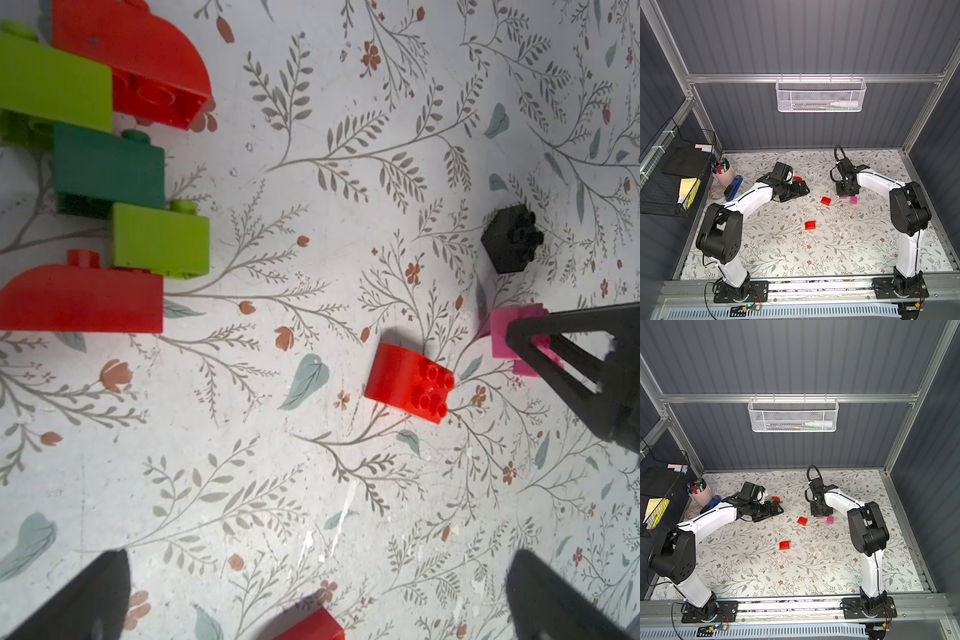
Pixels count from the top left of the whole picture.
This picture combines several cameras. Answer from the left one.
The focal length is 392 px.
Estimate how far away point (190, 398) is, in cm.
17.4
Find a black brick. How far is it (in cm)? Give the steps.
Position in the image: (512, 238)
Opposite edges: (500, 209), (524, 267)
Size in pixels = √((524 - 500)² + (267 - 209)²) = 63 px
Physical size ≈ 4.3 cm
Distance from the camera = focal length × physical size / size in pixels = 392 × 4.3 / 63 = 26.8 cm
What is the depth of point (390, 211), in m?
0.229
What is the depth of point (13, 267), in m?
0.137
